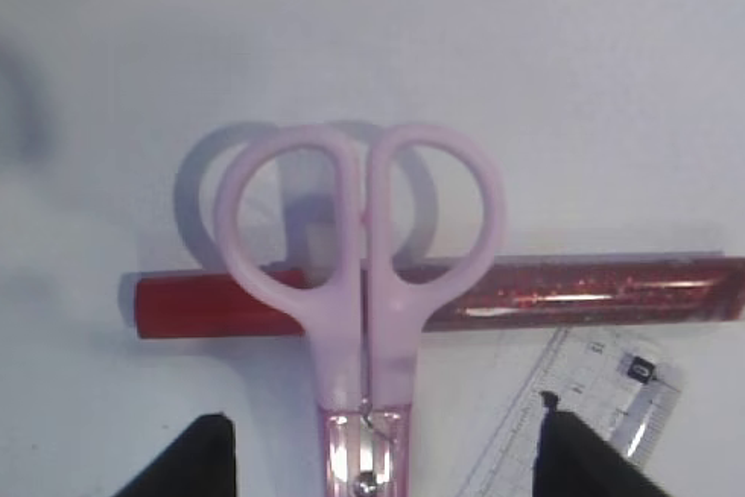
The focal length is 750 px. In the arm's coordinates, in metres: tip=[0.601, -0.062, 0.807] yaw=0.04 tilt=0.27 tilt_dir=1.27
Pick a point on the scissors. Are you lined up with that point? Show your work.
Scissors: pixel (364, 402)
Where the gripper would land: (374, 418)
Gap right in the image ≈ -0.002 m
Gap up in the image ≈ 0.003 m
Image right, in the arm's axes = (cos(yaw), sin(yaw)) = (cos(0.04), sin(0.04)) = (0.999, 0.040)
Image up, in the arm's axes = (-sin(yaw), cos(yaw)) = (-0.040, 0.999)
Move = gap right × image right + gap up × image up = -0.002 × (0.999, 0.040) + 0.003 × (-0.040, 0.999) = (-0.002, 0.003) m
Goal = tip + move = (0.601, -0.062) + (-0.002, 0.003) = (0.599, -0.059) m
Distance to move = √((-0.002)² + 0.003²) = 0.004 m
Lined up (within 0.02 m)? 0.004 < 0.02, so yes
